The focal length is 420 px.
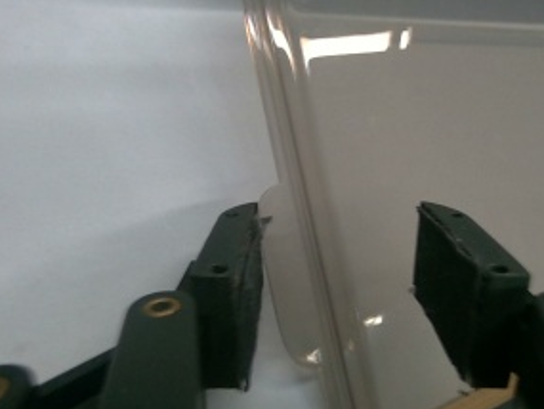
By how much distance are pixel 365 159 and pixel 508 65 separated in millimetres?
116

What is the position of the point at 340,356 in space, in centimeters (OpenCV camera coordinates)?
(1.6, 3.6, 9.6)

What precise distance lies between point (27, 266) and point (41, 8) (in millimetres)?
83

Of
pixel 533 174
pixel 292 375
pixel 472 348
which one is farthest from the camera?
pixel 533 174

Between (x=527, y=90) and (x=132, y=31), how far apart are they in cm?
17.7

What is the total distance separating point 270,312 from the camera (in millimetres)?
96

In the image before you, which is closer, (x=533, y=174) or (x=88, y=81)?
(x=88, y=81)

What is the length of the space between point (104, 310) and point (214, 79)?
0.079 metres

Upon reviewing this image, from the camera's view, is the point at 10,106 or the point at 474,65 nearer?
the point at 10,106

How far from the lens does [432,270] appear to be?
8.4cm

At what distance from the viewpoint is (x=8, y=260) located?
0.097 m

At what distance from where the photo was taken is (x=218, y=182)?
11.4 cm

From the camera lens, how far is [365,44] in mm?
167

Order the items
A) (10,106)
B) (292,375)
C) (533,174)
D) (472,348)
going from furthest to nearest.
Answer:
1. (533,174)
2. (10,106)
3. (292,375)
4. (472,348)

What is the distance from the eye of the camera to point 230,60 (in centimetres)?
13.8

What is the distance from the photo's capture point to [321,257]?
0.351 ft

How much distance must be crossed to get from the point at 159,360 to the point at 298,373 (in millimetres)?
45

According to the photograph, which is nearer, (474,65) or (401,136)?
(401,136)

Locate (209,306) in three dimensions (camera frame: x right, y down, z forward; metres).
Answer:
(-0.010, 0.017, 0.069)

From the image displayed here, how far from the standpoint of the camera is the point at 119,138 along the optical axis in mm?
119

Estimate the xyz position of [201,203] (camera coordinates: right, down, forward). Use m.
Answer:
(-0.019, 0.000, 0.117)

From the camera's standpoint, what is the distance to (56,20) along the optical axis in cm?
13.1

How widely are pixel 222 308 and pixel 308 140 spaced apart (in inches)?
2.89
